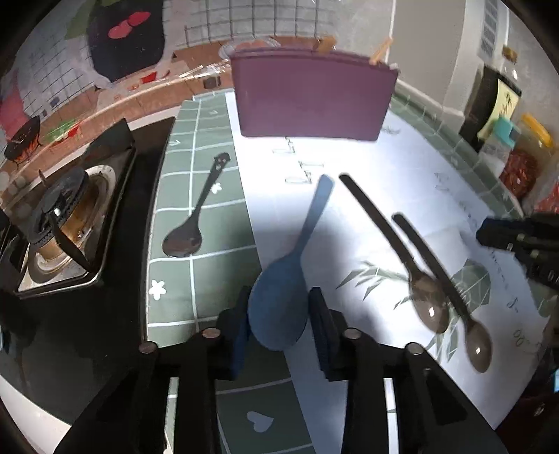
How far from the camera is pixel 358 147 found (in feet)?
0.773

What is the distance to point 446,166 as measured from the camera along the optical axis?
231 mm

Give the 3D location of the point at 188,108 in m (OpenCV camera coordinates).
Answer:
(-0.161, -0.224, 0.303)

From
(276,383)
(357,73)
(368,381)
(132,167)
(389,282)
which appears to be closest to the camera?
(368,381)

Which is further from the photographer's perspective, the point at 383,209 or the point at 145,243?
the point at 383,209

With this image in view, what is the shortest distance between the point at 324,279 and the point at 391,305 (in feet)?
0.170

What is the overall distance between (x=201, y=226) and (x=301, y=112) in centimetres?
16.5

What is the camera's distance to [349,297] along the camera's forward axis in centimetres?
13.3

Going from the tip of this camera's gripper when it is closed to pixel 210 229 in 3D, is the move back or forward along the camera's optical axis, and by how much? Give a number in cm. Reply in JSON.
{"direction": "forward", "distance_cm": 3.1}

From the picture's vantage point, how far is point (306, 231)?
16.3 centimetres

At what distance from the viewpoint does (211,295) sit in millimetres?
131

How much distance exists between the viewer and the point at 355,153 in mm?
228

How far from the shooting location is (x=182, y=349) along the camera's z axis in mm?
69

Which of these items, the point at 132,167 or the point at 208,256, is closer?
the point at 208,256

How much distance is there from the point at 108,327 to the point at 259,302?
12.1 cm

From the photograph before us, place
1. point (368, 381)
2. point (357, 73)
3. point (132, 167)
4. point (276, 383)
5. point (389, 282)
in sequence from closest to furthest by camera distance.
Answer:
point (368, 381), point (276, 383), point (389, 282), point (357, 73), point (132, 167)

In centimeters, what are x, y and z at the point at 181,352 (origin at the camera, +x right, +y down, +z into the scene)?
(-3.7, 4.4, 6.7)

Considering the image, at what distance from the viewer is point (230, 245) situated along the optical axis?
0.154 metres

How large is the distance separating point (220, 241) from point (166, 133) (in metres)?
0.215

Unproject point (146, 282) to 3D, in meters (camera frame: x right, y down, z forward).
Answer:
(-0.097, 0.033, 0.132)

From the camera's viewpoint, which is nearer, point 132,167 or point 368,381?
point 368,381

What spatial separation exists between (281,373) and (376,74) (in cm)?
28.0

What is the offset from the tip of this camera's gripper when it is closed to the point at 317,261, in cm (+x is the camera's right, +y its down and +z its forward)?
(2.6, -1.7, 1.8)

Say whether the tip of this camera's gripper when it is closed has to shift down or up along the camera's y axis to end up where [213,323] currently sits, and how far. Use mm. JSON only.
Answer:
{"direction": "down", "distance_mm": 19}

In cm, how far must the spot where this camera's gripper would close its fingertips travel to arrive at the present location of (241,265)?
3.4

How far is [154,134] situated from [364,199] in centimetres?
30.1

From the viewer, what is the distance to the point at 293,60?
0.520ft
